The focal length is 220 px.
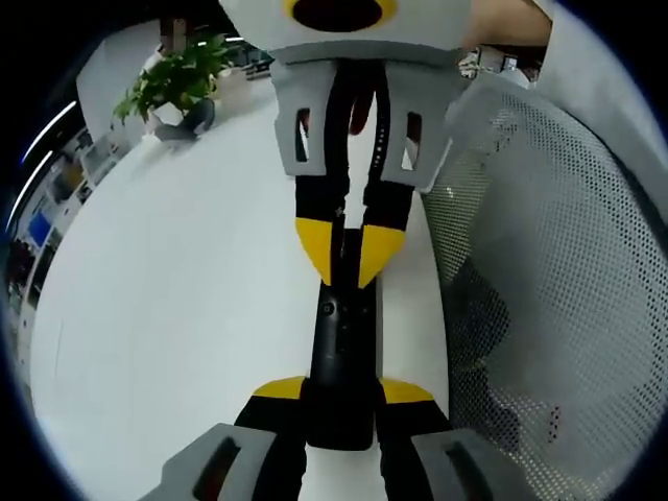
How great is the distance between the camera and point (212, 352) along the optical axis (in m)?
0.136

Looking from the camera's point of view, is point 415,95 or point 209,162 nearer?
point 415,95

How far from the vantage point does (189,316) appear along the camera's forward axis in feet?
0.492

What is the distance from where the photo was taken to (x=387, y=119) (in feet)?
0.271

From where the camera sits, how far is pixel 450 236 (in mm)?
202

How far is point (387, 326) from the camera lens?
0.148 m

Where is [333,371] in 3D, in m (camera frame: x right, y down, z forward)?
(-0.007, 0.058, 0.117)

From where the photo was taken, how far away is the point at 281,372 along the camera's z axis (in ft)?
0.432

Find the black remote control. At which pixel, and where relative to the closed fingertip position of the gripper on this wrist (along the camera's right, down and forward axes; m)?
(342, 355), offset (0.001, 0.000, -0.002)

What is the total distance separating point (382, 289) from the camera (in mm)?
164

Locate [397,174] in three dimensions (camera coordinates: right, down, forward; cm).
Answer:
(2.5, -4.5, 9.7)

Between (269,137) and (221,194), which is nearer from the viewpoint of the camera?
(221,194)

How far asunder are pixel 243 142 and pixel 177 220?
19.8 centimetres

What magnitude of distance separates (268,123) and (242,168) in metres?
0.187

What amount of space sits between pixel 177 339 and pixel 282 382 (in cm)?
11.7

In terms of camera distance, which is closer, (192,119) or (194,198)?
(194,198)

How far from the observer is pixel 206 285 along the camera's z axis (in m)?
0.166

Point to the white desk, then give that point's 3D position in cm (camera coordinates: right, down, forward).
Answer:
(188, 303), at (-13.7, 3.0, 15.6)

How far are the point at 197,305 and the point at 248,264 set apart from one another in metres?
0.059
